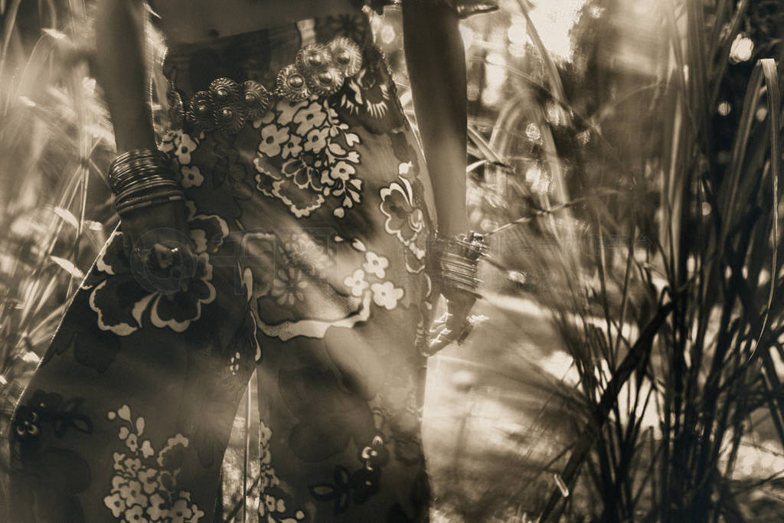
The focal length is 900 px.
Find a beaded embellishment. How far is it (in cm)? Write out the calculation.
Pixel: (258, 99)
Edge pixels: (171, 122), (361, 55)
Size in pixels = √((361 - 171)² + (122 - 55)²) = 201 px
Real size ≈ 21.7 cm
Depth = focal length × real size / size in pixels = 900 × 21.7 / 201 = 97.2 cm
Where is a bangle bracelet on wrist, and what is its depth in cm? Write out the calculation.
Pixel: (142, 181)
Edge pixels: (109, 181), (178, 185)
Size in pixels = √((178 - 109)² + (185 - 181)²) = 69 px
Real size ≈ 7.4 cm
Depth = focal length × real size / size in pixels = 900 × 7.4 / 69 = 96.5 cm
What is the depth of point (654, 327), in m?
1.076
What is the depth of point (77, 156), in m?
1.106
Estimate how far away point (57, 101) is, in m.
1.113
